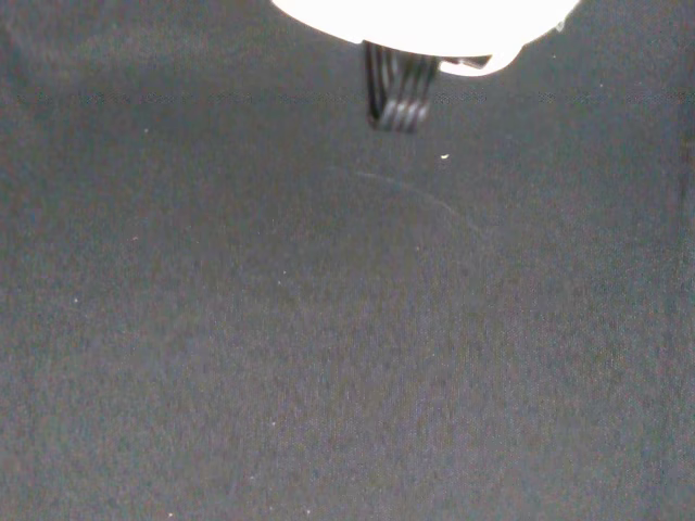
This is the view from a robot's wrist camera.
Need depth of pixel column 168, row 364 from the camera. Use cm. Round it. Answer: ~26 centimeters
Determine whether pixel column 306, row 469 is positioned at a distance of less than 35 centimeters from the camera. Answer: yep
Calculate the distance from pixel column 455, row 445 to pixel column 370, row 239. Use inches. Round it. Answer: ~4 inches
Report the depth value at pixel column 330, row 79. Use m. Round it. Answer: ~0.25 meters
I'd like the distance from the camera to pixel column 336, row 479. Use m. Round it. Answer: ~0.27 meters
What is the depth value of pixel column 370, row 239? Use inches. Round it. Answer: ~10 inches
